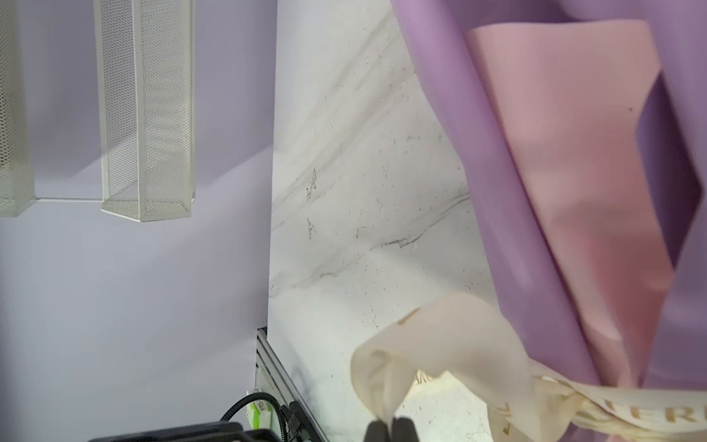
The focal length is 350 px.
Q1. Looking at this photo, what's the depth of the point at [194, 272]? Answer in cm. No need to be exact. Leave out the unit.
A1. 64

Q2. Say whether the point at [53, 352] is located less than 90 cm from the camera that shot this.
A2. yes

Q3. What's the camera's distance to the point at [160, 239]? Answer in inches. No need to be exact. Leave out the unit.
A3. 24

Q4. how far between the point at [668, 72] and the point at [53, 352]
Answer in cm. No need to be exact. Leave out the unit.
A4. 75

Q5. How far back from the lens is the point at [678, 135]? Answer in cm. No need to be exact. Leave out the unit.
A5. 7

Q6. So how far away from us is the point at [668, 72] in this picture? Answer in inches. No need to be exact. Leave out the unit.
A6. 3

